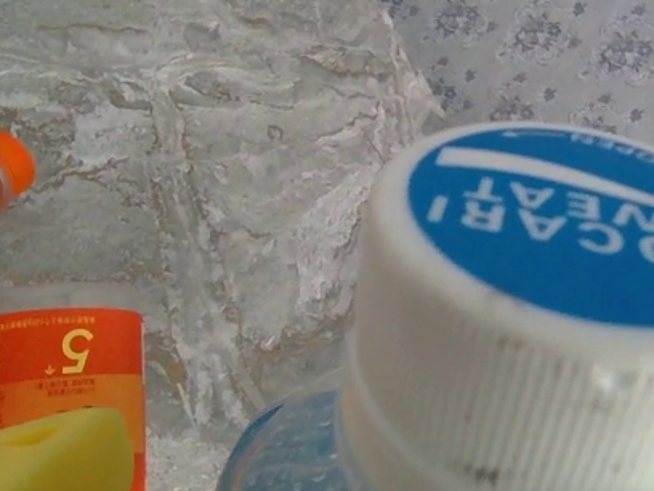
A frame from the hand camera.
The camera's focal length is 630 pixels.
### Toward the Pocari Sweat bottle at (576, 352): must the orange-labelled bottle at (60, 384) shift left or right in the frame?
Right

### i need to know: does the Pocari Sweat bottle at (576, 352) go farther from the camera or closer to the camera when it's moved to the orange-labelled bottle at (60, 384)?
Farther

